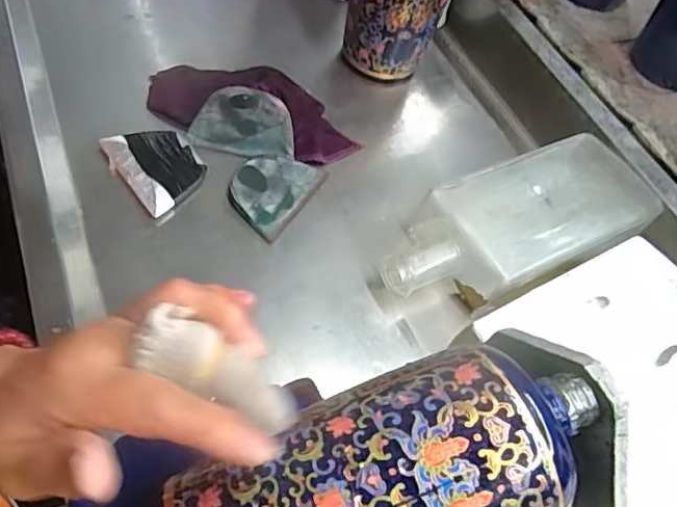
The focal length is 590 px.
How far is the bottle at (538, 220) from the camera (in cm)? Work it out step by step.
Endpoints: (385, 288), (629, 166)
Real span ≈ 20.3 cm
Apparent span = √((629 - 385)² + (288 - 166)²) = 273 px
Depth = focal length × real span / apparent span = 590 × 20.3 / 273 = 43.9 cm
